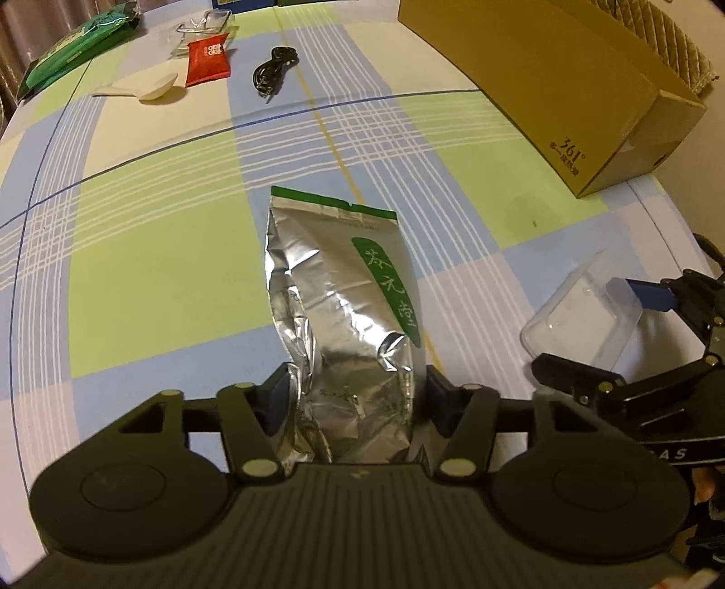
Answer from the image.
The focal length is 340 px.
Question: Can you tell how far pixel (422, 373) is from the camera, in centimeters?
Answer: It's 12.9 cm away.

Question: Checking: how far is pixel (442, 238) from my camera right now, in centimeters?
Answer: About 21.3 cm from the camera.

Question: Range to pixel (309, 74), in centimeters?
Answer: Its depth is about 27.7 cm.

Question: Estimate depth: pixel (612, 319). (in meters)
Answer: Around 0.201 m.

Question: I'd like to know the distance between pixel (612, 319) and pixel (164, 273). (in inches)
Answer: roughly 12.3 in

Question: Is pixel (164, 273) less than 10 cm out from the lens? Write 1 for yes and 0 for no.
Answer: 0

